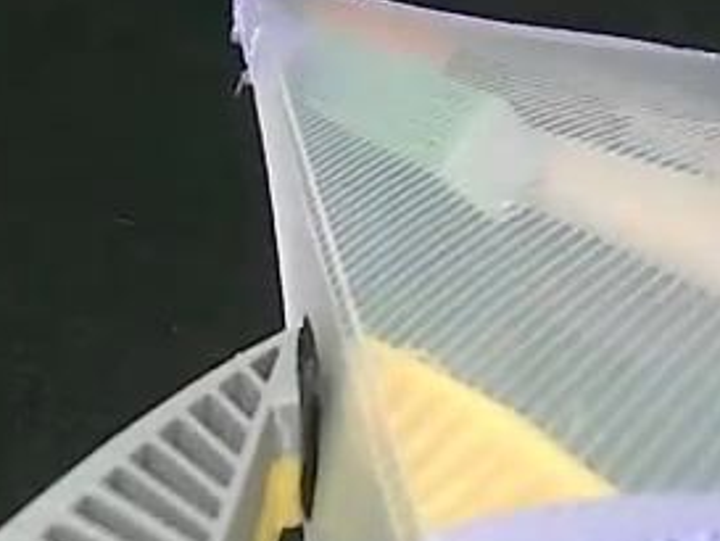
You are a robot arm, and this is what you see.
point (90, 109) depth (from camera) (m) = 0.309
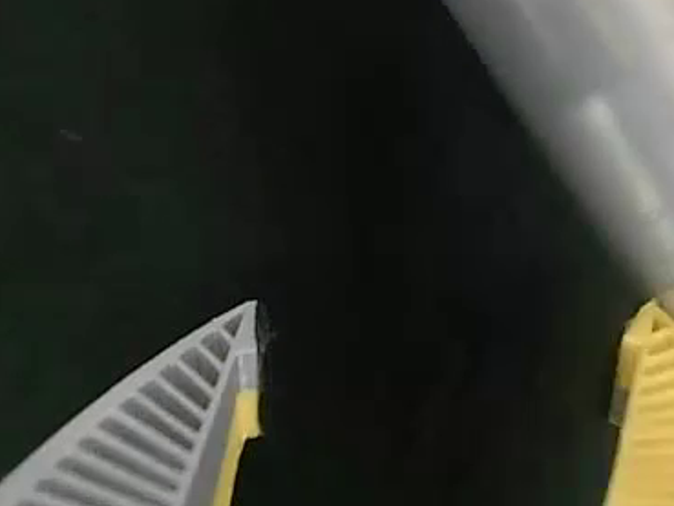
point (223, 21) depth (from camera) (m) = 0.176
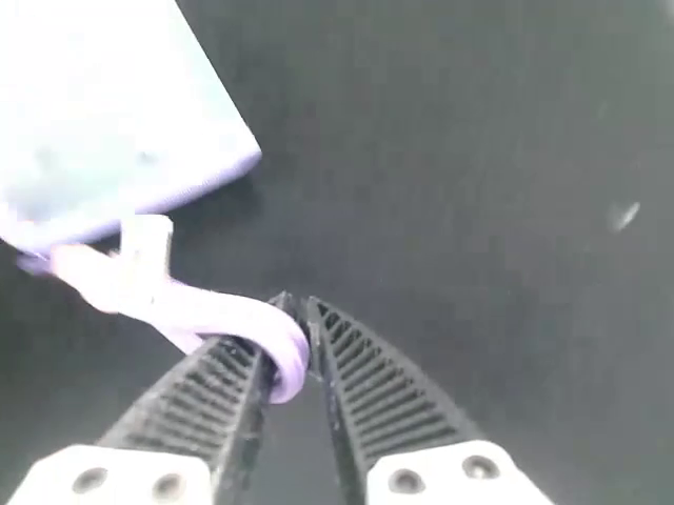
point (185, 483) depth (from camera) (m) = 0.073
